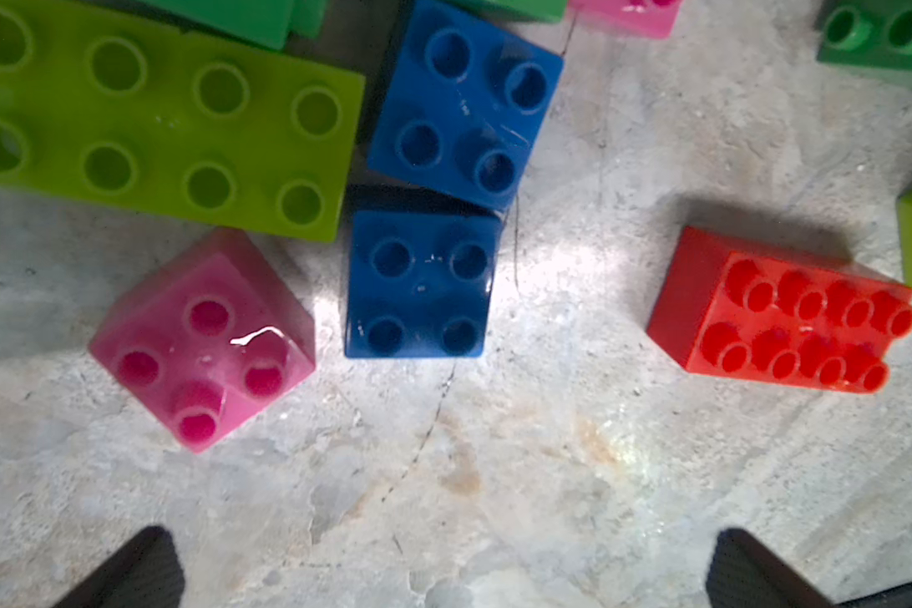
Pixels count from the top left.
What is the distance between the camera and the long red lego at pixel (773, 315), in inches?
Roughly 5.8 in.
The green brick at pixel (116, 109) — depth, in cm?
Somewhere near 9.4 cm.
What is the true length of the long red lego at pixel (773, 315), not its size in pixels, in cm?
It comes to about 6.9 cm.
